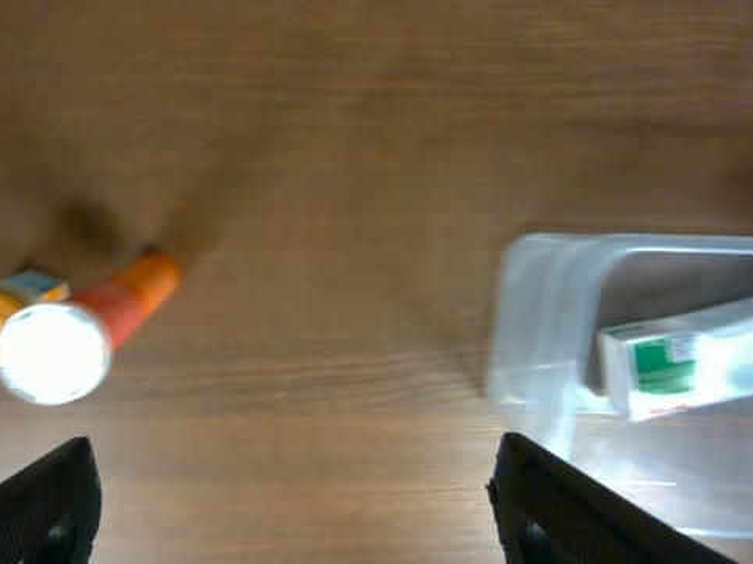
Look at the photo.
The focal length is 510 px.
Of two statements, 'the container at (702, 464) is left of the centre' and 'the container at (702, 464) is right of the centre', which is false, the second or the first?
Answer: the first
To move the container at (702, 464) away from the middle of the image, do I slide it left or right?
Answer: right
